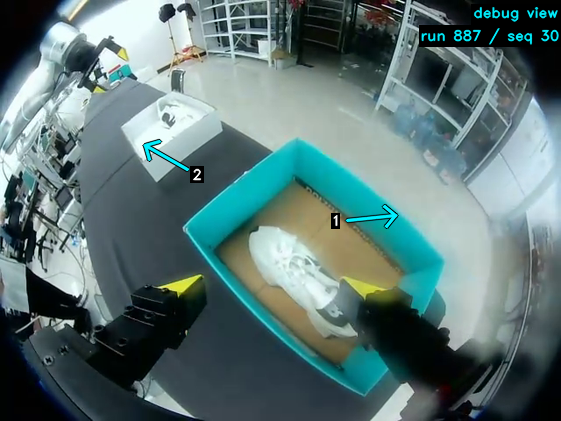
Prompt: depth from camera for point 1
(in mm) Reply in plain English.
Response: 286 mm or so.

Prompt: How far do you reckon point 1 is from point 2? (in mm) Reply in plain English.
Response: Roughly 860 mm.

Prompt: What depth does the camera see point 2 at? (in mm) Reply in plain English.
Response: I'd say 593 mm.

